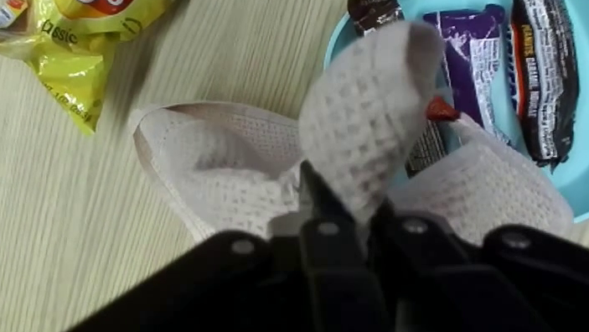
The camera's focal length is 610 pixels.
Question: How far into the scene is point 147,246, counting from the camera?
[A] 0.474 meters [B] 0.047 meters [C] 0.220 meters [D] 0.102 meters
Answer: [A] 0.474 meters

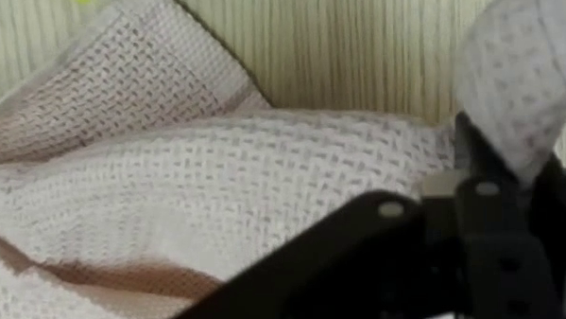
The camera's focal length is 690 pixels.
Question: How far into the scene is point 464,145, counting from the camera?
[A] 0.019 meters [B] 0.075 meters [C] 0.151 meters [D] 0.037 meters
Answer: [C] 0.151 meters

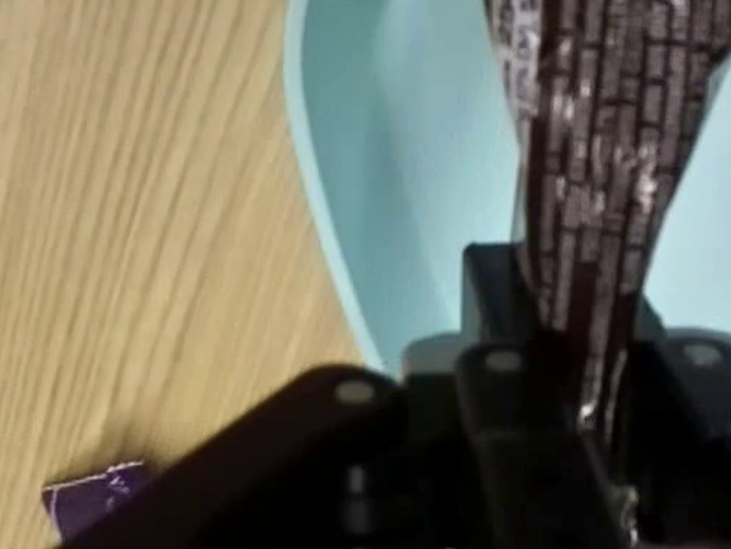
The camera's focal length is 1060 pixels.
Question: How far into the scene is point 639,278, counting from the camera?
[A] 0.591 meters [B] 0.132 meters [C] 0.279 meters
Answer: [B] 0.132 meters

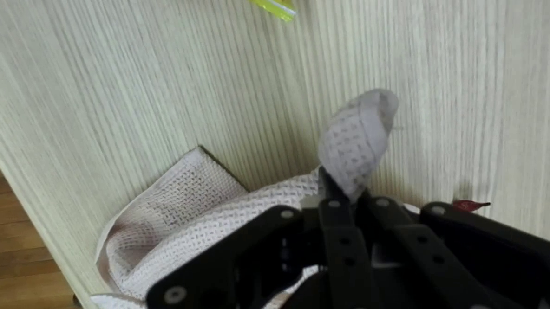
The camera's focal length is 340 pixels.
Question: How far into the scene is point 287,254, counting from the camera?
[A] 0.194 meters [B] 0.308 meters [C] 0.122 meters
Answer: [C] 0.122 meters

